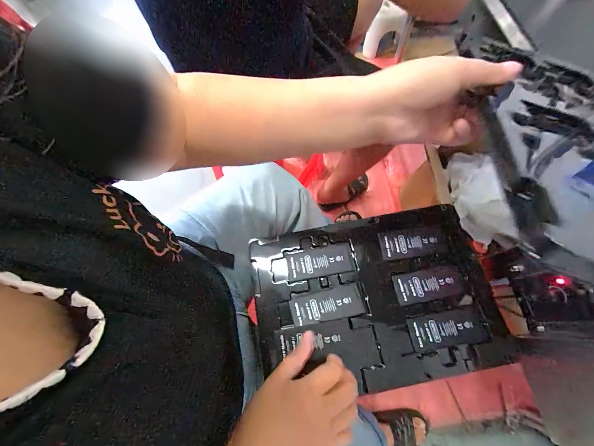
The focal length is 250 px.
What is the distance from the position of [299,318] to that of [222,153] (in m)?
0.23

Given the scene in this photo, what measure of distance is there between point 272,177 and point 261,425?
39.7 cm

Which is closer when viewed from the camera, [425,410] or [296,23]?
[296,23]

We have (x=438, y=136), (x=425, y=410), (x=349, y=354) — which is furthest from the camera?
(x=425, y=410)

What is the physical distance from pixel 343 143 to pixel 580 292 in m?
0.33

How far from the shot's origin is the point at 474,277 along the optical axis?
36.1cm

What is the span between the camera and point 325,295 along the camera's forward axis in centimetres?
36.0

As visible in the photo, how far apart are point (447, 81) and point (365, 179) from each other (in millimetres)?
842

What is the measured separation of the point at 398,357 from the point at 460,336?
8.8 centimetres

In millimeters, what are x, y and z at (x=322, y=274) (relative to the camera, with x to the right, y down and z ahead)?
(37, 76, 374)

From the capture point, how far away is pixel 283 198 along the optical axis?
52.7cm

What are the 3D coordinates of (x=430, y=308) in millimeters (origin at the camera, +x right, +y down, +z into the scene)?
(186, 119, 349)

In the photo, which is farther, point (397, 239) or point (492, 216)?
point (492, 216)

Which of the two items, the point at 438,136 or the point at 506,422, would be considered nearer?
the point at 438,136

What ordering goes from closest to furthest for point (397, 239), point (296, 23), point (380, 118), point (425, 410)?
point (380, 118) < point (397, 239) < point (296, 23) < point (425, 410)

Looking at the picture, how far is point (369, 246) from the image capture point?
38.4 cm

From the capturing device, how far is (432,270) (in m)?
0.37

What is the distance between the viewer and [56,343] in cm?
14.5

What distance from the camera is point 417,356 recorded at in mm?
330

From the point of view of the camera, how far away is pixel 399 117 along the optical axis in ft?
0.68

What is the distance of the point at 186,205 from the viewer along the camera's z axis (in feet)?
1.43

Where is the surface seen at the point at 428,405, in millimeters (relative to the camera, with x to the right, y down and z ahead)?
(424, 589, 816)

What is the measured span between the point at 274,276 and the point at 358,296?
124 mm
